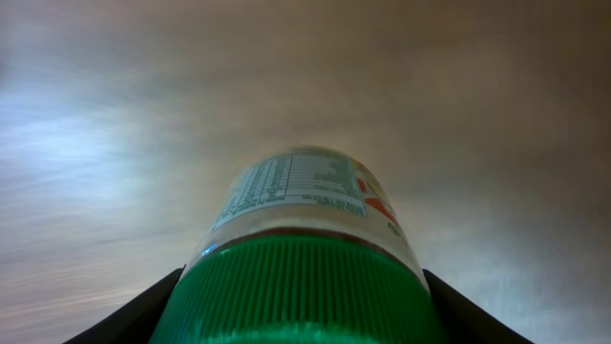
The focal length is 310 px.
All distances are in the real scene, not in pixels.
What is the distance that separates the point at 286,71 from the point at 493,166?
0.171 m

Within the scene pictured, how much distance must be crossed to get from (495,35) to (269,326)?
251mm

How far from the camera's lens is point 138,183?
23.2 centimetres

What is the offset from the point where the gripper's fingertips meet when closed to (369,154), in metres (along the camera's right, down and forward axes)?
(0.050, -0.047, 0.136)

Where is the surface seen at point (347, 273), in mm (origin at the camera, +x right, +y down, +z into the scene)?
(9, 20, 60)

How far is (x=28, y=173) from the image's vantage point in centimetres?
22.9

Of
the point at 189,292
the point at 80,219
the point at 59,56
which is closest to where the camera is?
the point at 189,292

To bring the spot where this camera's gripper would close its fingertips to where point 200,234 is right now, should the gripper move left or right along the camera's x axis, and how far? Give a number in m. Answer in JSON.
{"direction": "left", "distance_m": 0.078}

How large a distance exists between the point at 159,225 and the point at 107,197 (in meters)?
0.044

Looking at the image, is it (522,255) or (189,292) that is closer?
(189,292)

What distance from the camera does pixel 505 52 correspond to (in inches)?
8.65

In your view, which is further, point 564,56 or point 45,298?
point 45,298

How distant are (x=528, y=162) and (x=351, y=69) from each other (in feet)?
0.502

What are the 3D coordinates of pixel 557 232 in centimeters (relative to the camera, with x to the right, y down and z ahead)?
(20.3, 4.9, 24.4)

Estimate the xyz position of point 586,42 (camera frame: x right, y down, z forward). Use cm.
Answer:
(20.3, -9.2, 22.0)

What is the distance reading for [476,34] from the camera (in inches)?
8.56

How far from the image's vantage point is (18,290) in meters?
0.245

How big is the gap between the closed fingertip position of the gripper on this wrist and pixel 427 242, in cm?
18.0

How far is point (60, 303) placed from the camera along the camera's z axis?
0.811ft

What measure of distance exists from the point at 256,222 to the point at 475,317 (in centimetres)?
5.1

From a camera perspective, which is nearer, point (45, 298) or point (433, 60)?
point (433, 60)

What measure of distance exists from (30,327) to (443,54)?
386 mm

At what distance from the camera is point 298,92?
22.2cm

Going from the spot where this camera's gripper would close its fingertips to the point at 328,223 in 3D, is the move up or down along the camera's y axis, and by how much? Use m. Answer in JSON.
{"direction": "up", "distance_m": 0.023}

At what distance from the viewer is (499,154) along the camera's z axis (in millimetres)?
233

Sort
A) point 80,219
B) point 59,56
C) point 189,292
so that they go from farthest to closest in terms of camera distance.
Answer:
1. point 80,219
2. point 59,56
3. point 189,292

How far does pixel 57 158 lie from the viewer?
0.746ft
